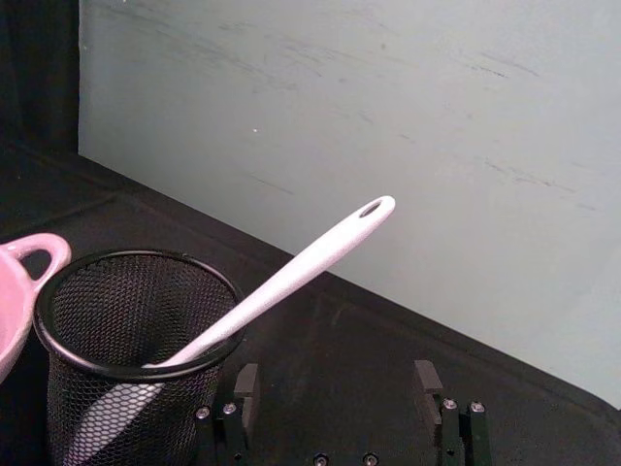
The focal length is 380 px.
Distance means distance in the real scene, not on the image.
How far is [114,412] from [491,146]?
652mm

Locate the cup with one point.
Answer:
[126,359]

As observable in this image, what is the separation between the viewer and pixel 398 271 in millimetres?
764

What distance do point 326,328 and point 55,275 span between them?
0.796ft

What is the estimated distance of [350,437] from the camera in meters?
0.279

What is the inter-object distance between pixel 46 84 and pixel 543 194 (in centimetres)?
98.2

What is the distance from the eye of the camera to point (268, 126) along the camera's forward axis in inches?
28.97

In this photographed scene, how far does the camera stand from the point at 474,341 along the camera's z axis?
41.5 centimetres

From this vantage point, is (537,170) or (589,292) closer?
(537,170)

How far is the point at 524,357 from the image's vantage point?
75.6cm

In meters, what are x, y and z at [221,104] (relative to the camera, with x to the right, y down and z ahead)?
(-0.173, -0.254, 0.748)

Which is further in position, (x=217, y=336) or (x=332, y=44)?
(x=332, y=44)

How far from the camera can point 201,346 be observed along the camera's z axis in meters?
0.171

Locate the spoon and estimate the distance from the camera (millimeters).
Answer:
(291, 276), 163 millimeters

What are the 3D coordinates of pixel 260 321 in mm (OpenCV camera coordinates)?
(-45, 80, 347)

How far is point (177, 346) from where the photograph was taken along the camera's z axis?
0.234m

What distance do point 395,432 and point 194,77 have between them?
2.325 feet

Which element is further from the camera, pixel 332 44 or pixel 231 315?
pixel 332 44

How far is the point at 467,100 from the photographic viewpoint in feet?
2.036
